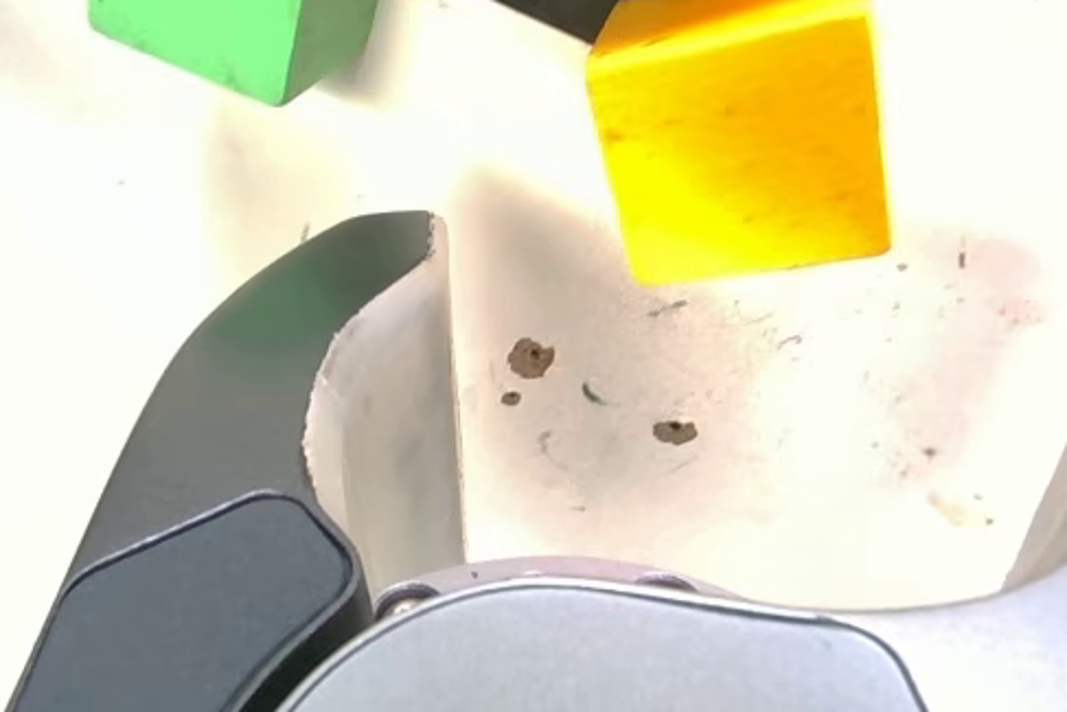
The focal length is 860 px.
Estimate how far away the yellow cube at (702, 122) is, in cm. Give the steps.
True span ≈ 3.9 cm
Edges: (602, 138), (875, 97)
Span in pixels = √((875 - 602)² + (138 - 97)²) = 276 px
Depth = focal length · true span / span in pixels = 860 · 3.9 / 276 = 12.2 cm
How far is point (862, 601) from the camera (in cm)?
22.1
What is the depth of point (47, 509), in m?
0.321
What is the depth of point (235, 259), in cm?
22.6
